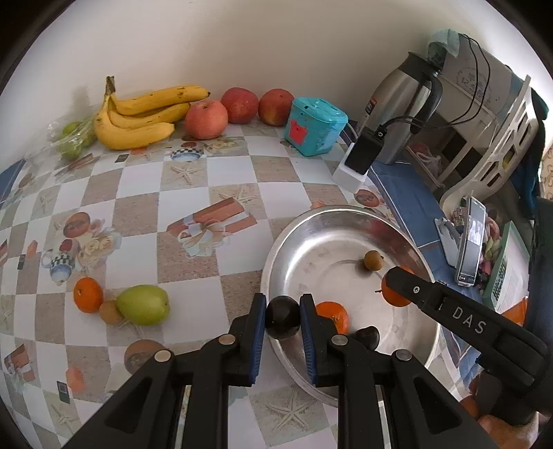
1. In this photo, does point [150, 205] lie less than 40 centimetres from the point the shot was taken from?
Yes.
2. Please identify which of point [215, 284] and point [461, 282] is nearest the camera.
Point [215, 284].
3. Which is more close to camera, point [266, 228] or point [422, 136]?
Point [266, 228].
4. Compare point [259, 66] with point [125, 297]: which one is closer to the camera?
Point [125, 297].
